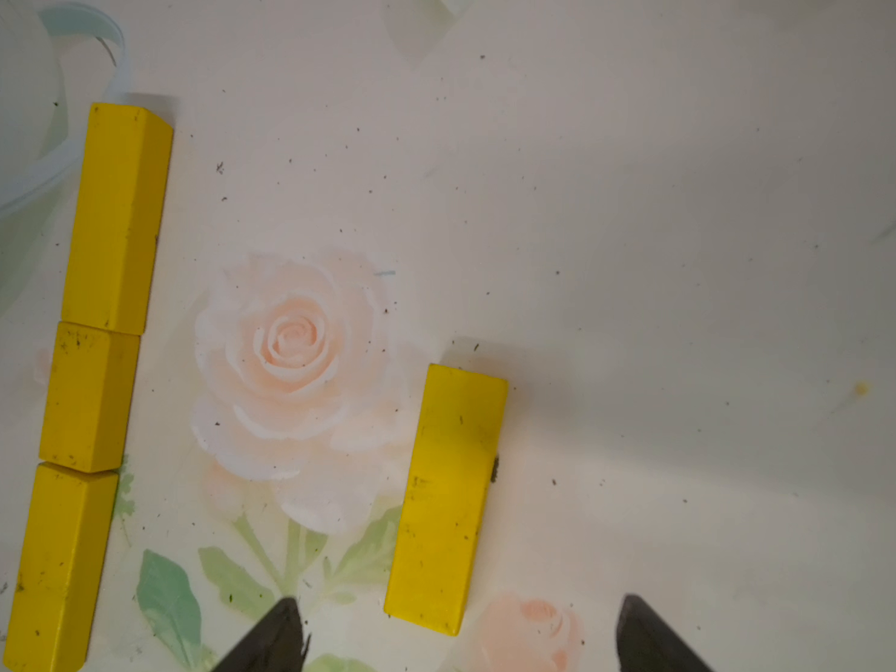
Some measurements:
Measured end to end, the separate yellow block is approximately 9.3cm.
The breadth of the separate yellow block is about 3.1cm.
